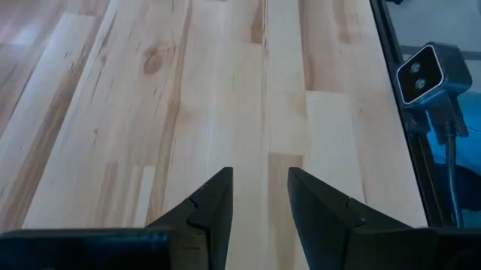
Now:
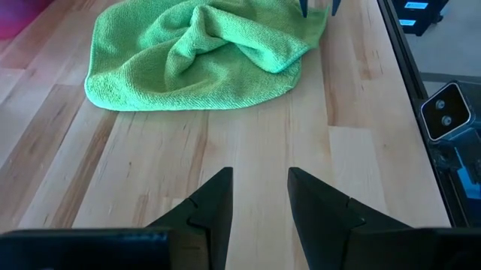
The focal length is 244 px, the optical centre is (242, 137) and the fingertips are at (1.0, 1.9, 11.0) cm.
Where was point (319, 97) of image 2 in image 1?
[296, 61]
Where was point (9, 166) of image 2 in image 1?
out of view
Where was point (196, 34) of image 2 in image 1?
out of view
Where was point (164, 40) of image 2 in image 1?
out of view
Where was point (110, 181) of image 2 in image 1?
[74, 150]
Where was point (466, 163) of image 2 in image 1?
[435, 126]
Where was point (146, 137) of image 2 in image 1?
[113, 103]
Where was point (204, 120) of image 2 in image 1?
[175, 84]
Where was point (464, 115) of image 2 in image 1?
[437, 77]
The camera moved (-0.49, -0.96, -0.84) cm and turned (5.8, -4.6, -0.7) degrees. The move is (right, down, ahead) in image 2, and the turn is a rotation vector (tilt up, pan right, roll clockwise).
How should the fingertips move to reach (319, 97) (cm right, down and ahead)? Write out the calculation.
Same point in image 1: (296, 61)
Lens distortion: small
With the camera's turn undone = (296, 61) rotated by (-5.8, 4.6, 0.7) degrees = (316, 87)
Parallax in y = 87 - 97 = -10 px
Pixels from centre = 87 - 137 = -50 px
Depth = (focal length * move down - pixels from centre * move ahead) / parallax = (244 * (-0.96) - (-50) * (-0.84)) / (-10) = (-234.24 - 42) / (-10) = -276.24 / (-10) = 27.6 cm
Right of the camera = (x - centre x) * depth / focal length = (319 - 242) * 27.6 / 244 = 8.7 cm
Down from the camera = (y - centre y) * depth / focal length = (97 - 137) * 27.6 / 244 = -4.5 cm
Offset = (right, down, depth) - fingertips = (8.7, -4.5, 27.6) - (1.0, 1.9, 11.0) = (7.7, -6.4, 16.6) cm
Is that point where the fingertips would close? no
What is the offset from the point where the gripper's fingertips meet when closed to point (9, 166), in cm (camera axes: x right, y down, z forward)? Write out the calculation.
Same point in image 1: out of view, so can't triangulate
Depth by eye ≈ 22.4 cm
Right of the camera ≈ -21.7 cm
Down from the camera ≈ 2.7 cm
Offset = (right, down, depth) - fingertips = (-21.7, 2.7, 22.4) - (1.0, 1.9, 11.0) = (-22.7, 0.8, 11.4) cm
Is that point where the fingertips would close? no
